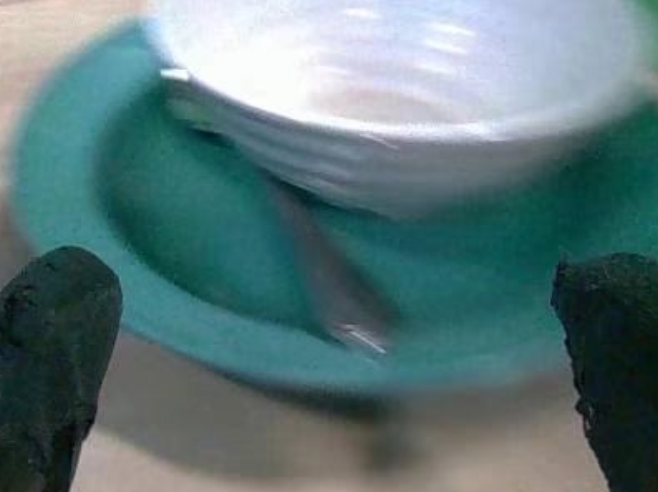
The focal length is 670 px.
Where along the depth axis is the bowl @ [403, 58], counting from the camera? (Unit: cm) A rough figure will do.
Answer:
approx. 25 centimetres
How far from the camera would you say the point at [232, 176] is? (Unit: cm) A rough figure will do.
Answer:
approx. 23 centimetres
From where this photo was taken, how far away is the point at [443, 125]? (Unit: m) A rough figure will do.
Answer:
approx. 0.24 metres
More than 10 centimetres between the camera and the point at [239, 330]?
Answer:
yes
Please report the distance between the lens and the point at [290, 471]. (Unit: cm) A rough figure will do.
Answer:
approx. 16 centimetres
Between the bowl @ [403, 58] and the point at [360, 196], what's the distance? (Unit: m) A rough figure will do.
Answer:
approx. 0.09 metres
